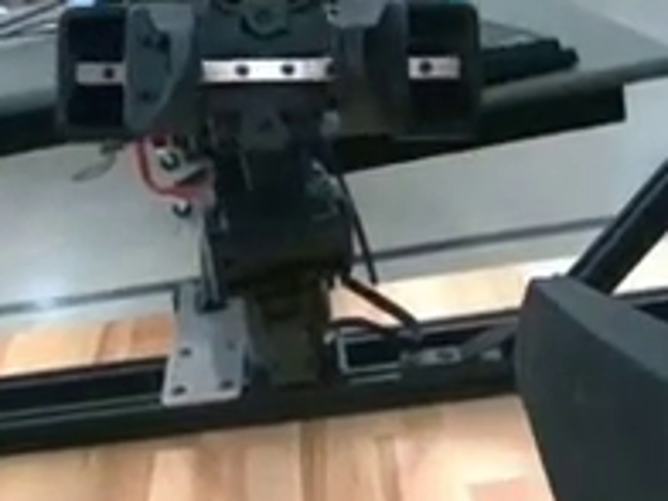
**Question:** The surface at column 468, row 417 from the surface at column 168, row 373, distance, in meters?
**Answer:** 0.197

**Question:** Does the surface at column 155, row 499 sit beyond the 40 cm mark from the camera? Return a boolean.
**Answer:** True

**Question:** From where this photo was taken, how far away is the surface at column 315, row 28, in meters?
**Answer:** 0.503

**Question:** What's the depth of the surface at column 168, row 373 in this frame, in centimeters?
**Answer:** 75.8

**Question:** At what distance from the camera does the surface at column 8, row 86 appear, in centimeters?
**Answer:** 112.8

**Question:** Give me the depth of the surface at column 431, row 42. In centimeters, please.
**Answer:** 48.8

